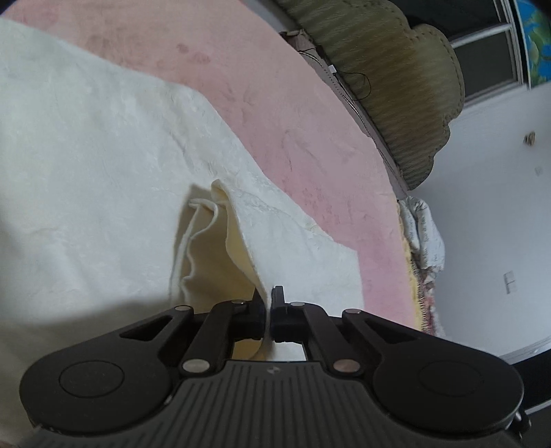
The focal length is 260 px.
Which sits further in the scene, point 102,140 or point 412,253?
point 412,253

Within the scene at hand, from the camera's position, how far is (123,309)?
112 mm

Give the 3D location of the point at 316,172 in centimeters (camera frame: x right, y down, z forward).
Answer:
(6.3, -8.7, 35.3)

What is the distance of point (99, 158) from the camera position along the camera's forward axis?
11.9cm

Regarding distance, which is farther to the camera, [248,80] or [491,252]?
[491,252]

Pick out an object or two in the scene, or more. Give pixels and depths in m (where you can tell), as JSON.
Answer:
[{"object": "pink bed", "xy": [276, 114], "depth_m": 0.318}, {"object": "socket", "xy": [510, 277]}, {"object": "cream-white pants", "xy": [103, 165], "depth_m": 0.121}, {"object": "olive padded headboard", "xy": [396, 79], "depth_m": 1.232}]

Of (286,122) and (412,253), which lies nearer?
(286,122)

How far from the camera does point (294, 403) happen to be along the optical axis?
0.049 metres

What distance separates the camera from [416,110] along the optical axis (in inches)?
55.79

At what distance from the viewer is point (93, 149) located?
0.384 ft

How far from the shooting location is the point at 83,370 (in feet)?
0.161

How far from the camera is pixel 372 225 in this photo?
0.493m

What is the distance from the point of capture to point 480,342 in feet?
4.307

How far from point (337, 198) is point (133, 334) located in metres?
0.356

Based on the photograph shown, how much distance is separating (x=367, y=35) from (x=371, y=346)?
1525 mm

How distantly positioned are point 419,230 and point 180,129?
109.5 cm

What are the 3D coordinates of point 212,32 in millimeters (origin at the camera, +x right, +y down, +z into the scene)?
(-80, -273, 264)

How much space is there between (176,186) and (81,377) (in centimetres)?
13.1
